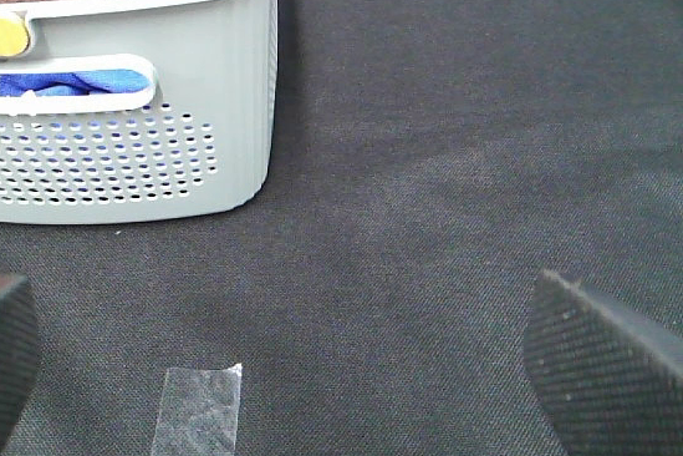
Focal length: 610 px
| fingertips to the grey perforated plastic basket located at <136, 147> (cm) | 25.5 |
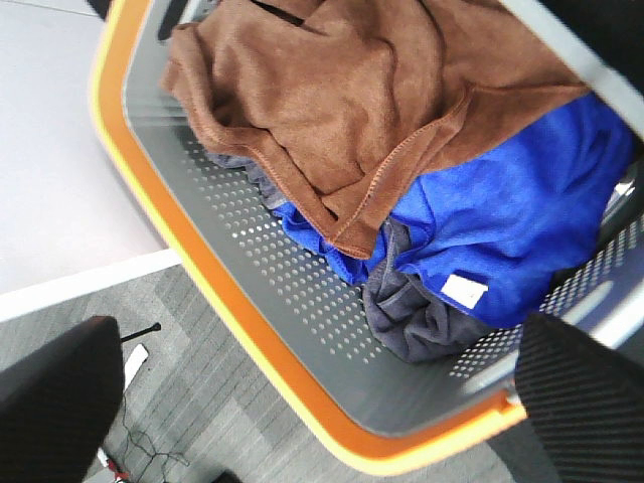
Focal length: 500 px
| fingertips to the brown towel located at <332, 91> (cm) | 32.0 |
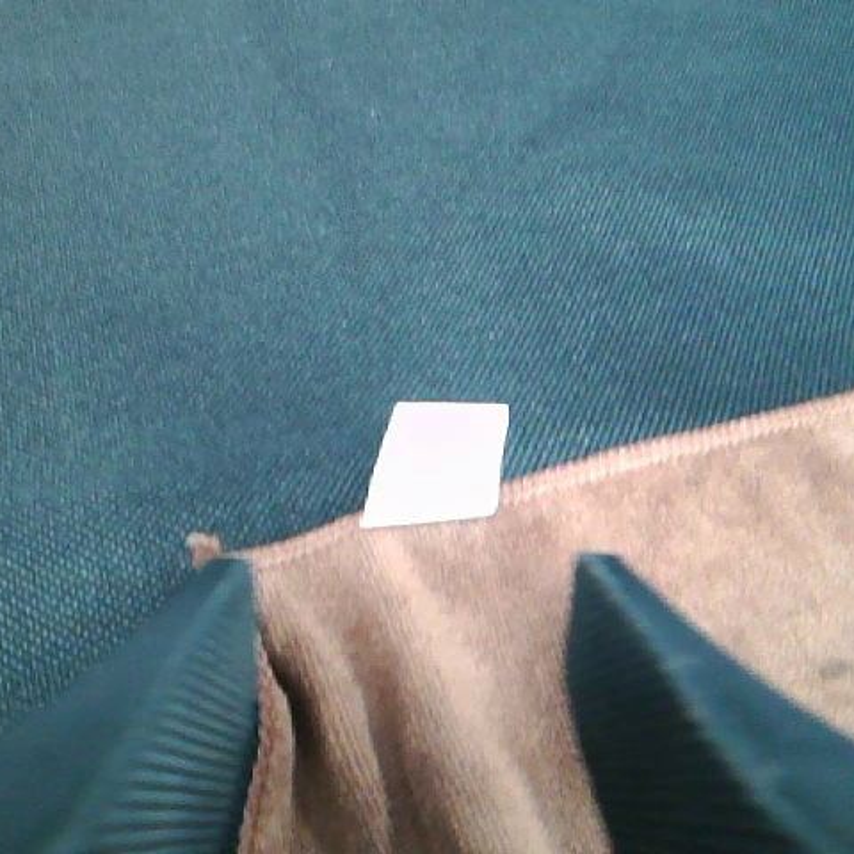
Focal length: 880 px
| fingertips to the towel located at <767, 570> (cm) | 10.6 |
